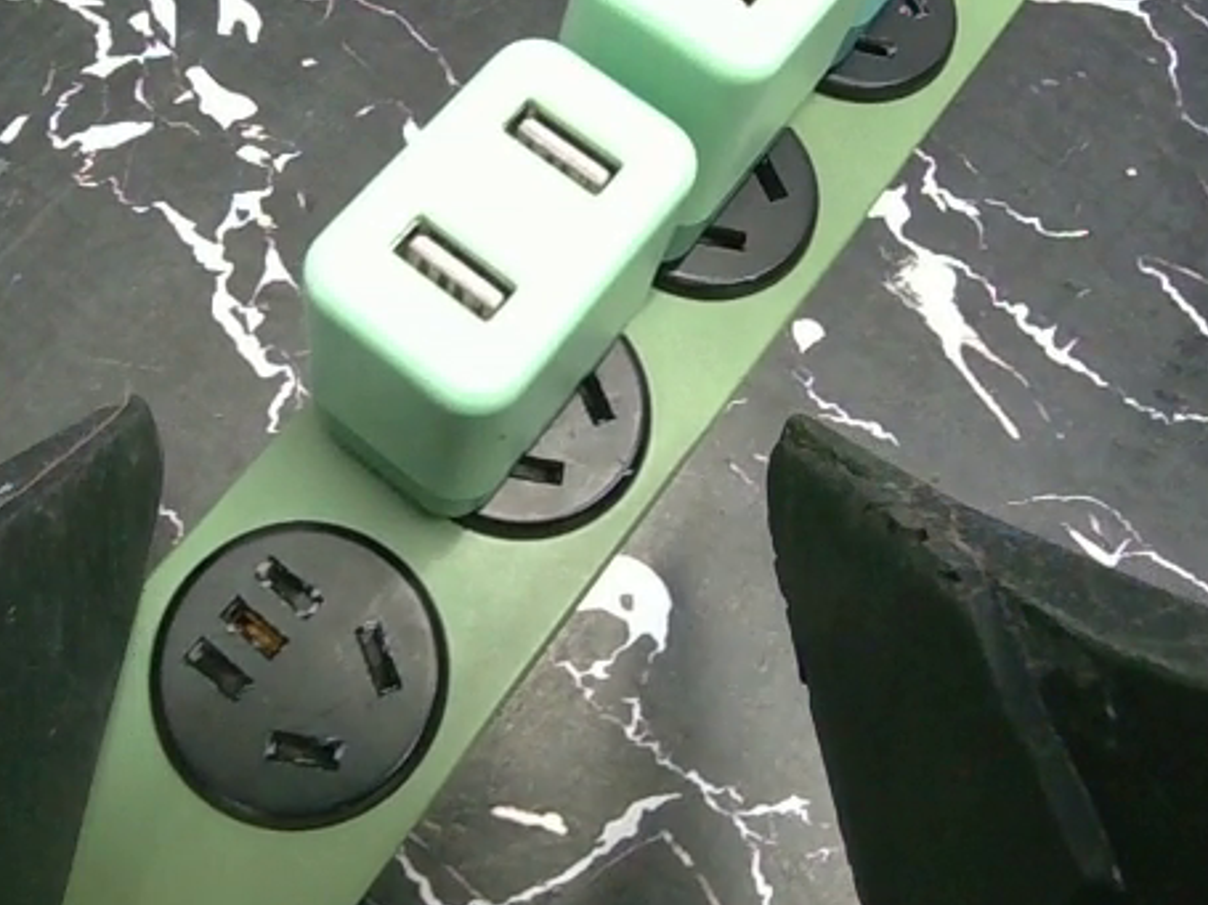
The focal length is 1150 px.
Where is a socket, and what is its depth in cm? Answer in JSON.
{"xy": [301, 638], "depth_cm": 14.3}
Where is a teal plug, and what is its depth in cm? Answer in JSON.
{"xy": [481, 264], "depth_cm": 11.3}
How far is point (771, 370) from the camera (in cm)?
19.5
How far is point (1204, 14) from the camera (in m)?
0.233
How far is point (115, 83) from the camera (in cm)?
20.5
